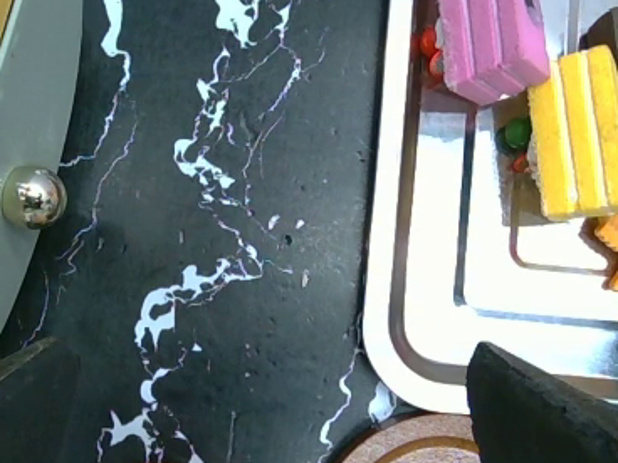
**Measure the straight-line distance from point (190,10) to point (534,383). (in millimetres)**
246 mm

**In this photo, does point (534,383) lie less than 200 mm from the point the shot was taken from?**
yes

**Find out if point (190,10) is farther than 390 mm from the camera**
no

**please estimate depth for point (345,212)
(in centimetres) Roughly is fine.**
30 cm

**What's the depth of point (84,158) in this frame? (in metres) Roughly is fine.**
0.29 m

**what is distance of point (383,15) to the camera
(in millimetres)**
308 mm

